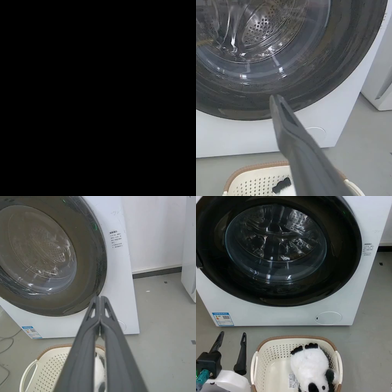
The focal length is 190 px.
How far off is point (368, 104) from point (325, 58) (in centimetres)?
65.4

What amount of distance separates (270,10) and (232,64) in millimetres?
154

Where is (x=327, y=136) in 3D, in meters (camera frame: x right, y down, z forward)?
(0.106, 0.126, 0.690)

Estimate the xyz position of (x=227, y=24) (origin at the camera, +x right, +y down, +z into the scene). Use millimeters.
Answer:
(-145, -167, 399)

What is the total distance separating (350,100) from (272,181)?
31.4 cm

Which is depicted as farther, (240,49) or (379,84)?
(379,84)

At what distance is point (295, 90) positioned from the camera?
47.1cm

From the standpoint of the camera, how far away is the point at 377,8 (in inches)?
15.76

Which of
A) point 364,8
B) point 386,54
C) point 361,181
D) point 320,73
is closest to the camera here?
point 364,8

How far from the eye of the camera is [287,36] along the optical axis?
0.464m

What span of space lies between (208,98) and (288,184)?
293 mm

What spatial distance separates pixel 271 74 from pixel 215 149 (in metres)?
0.317

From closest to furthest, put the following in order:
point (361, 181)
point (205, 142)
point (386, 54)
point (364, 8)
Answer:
point (364, 8), point (205, 142), point (361, 181), point (386, 54)

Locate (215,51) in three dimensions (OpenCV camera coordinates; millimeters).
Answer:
(-183, -111, 417)

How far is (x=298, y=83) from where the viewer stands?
18.41 inches

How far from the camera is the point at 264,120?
558 millimetres

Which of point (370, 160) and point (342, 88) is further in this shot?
point (370, 160)

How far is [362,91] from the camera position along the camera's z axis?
1.055 meters

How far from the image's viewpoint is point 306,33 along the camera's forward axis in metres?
0.464

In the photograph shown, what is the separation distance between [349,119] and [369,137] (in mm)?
106

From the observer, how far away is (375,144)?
833mm

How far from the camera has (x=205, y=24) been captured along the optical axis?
37.2cm

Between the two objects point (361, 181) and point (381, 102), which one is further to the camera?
point (381, 102)
